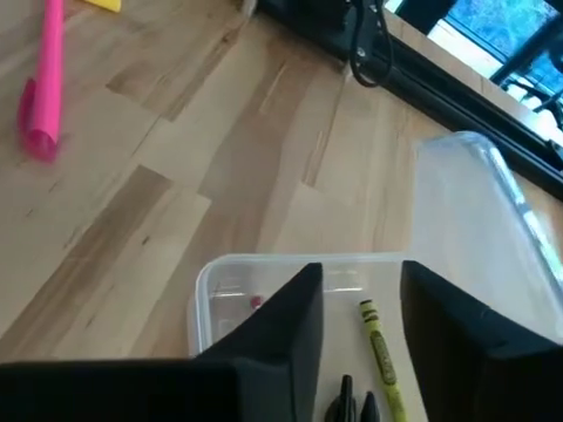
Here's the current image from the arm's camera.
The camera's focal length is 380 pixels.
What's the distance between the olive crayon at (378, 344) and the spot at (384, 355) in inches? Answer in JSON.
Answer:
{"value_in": 0.3}
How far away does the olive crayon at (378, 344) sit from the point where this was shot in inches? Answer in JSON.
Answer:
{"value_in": 8.3}
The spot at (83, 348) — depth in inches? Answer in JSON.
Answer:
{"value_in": 6.5}
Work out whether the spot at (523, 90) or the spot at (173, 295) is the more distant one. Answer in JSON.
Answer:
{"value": "spot at (523, 90)"}
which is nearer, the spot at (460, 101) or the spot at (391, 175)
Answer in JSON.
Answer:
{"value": "spot at (391, 175)"}
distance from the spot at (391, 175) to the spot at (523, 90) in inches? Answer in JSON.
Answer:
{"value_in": 120.4}
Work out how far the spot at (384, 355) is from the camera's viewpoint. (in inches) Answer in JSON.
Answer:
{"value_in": 8.2}
